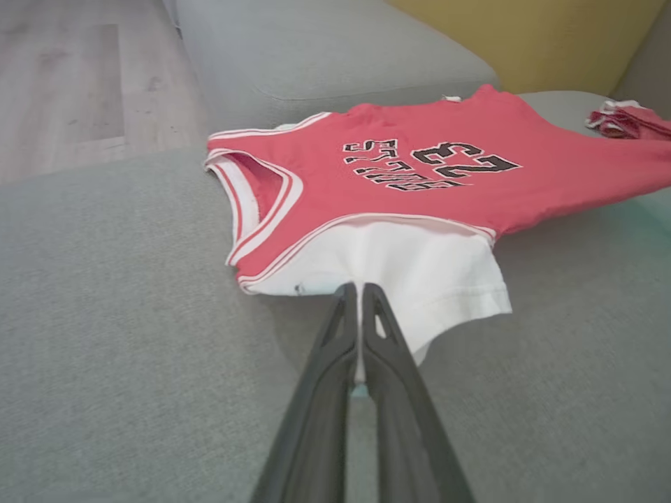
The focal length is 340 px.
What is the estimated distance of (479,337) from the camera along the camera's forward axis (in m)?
0.24

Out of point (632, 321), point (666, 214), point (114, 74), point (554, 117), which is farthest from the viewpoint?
point (114, 74)

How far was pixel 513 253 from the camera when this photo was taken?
0.942 ft

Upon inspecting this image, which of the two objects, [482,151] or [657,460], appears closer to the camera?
[657,460]

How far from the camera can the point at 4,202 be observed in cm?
33.4

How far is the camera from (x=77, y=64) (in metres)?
1.44

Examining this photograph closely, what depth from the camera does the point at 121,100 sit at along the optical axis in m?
1.25

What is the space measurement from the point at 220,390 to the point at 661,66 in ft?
3.64

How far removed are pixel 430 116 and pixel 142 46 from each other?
171.3 centimetres

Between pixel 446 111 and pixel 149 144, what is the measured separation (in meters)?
0.95

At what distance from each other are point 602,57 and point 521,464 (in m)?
0.90

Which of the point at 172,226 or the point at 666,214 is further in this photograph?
the point at 666,214

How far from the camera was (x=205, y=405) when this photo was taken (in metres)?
0.20

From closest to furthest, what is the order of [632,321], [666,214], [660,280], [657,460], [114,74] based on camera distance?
[657,460], [632,321], [660,280], [666,214], [114,74]

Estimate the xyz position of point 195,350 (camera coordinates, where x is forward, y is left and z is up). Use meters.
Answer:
(0.220, 0.089, -0.063)

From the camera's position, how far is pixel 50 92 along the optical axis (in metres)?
1.26

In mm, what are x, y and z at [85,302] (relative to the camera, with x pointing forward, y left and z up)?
(244, 173, -36)

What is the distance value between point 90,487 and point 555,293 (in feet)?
1.09

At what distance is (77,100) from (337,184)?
137.1 cm

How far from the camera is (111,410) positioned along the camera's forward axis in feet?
0.64

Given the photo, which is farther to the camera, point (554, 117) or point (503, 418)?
point (554, 117)

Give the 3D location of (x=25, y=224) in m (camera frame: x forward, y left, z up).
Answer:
(0.306, 0.269, 0.023)

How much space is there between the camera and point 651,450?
201mm
